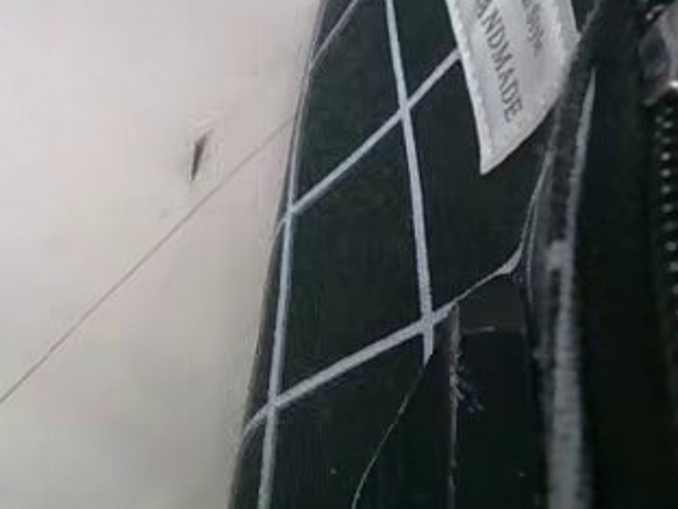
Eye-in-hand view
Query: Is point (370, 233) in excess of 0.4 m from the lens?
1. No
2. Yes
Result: 1
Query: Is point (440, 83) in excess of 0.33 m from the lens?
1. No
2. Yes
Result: 1
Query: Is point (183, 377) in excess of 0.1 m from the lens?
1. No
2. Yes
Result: 2
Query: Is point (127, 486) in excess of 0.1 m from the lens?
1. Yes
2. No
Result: 1
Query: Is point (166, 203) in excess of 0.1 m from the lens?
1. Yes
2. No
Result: 1
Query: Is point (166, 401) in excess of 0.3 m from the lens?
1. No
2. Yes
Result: 1
